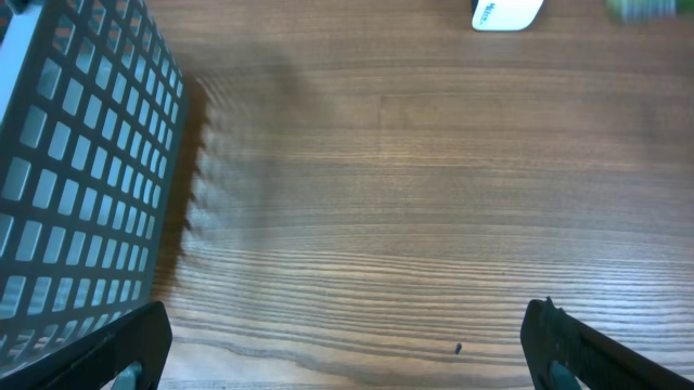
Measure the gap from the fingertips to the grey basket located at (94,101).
299 millimeters
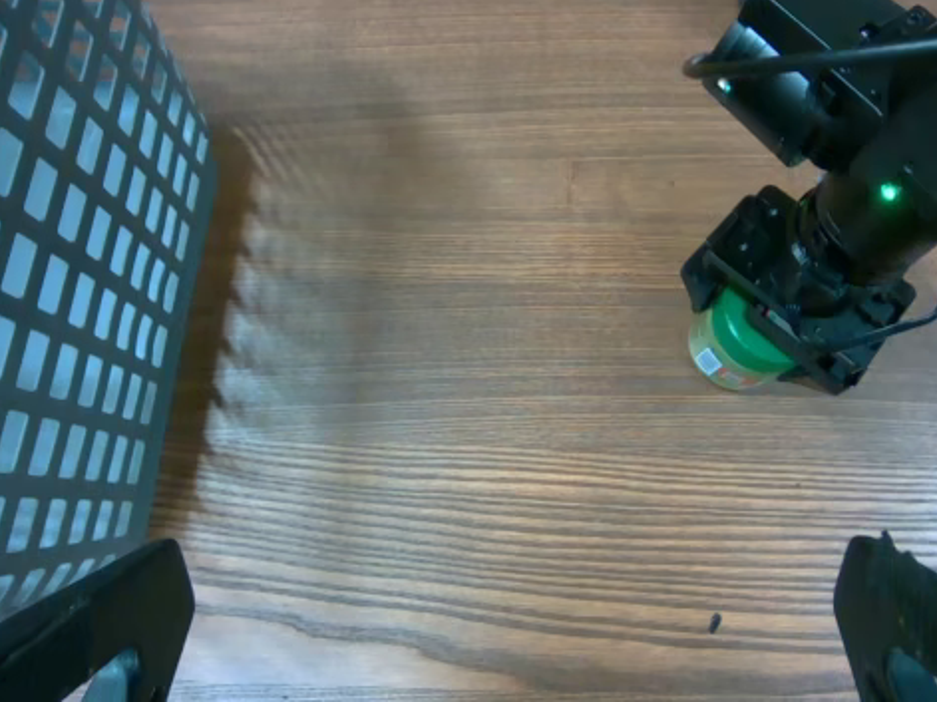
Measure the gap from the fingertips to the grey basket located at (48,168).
302 millimeters
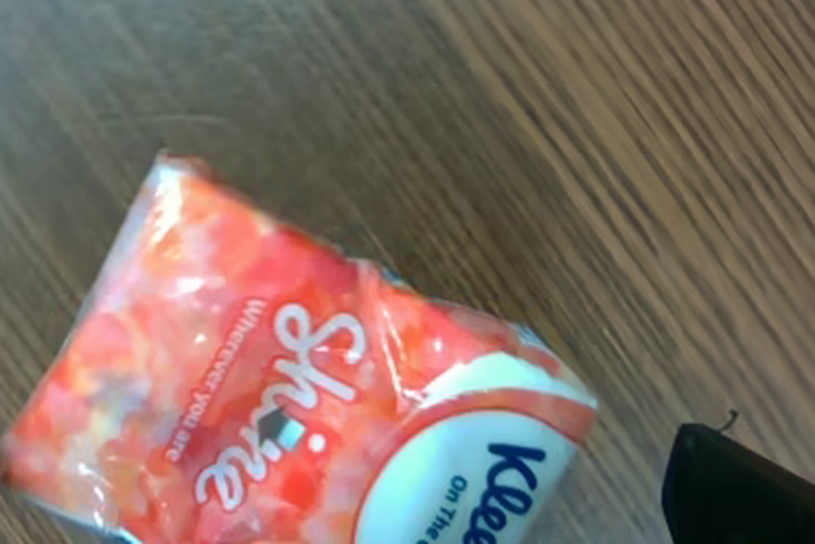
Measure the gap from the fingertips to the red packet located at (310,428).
7 millimeters
